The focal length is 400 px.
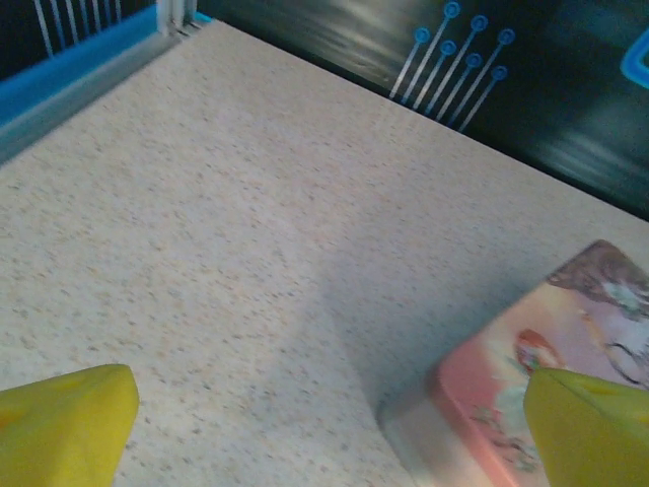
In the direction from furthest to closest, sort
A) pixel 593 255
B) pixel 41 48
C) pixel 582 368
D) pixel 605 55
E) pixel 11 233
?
pixel 605 55 > pixel 41 48 > pixel 593 255 > pixel 11 233 > pixel 582 368

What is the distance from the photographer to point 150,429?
0.225 m

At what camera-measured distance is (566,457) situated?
0.078 metres

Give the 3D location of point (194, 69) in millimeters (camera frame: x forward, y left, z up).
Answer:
(448, 149, 198)

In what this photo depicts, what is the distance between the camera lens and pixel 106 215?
0.983ft

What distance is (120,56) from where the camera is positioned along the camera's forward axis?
452mm

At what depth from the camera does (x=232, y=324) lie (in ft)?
0.914

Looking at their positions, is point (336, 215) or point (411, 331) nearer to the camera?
point (411, 331)

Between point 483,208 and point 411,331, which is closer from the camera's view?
point 411,331

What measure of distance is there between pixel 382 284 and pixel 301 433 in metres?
0.142

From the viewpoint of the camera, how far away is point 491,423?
0.651 feet

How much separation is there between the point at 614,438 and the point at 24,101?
1.533 feet

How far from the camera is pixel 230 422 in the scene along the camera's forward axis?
24.0 centimetres

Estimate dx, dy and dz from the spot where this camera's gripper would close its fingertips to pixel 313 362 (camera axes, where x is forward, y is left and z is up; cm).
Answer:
(18.7, 0.9, -5.1)

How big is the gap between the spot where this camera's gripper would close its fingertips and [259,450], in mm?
173

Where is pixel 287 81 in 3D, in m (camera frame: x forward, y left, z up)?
(0.493, 0.046, 0.202)

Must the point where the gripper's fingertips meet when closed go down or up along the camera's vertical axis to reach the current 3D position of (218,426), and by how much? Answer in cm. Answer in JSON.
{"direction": "down", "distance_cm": 7.6}

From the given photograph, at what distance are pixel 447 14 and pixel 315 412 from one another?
0.470 m

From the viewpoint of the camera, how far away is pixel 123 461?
0.212 metres

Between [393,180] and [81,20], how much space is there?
0.381 metres

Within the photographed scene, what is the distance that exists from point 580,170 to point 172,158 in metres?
0.546

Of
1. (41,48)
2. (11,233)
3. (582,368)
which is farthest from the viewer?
(41,48)

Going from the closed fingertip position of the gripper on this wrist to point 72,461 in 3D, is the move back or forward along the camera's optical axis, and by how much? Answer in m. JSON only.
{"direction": "back", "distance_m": 0.021}

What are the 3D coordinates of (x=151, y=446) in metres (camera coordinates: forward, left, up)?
(0.220, 0.097, -0.115)

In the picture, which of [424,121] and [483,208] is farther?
[424,121]

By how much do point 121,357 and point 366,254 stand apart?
0.210 metres

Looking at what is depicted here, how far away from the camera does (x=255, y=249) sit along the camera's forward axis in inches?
12.73
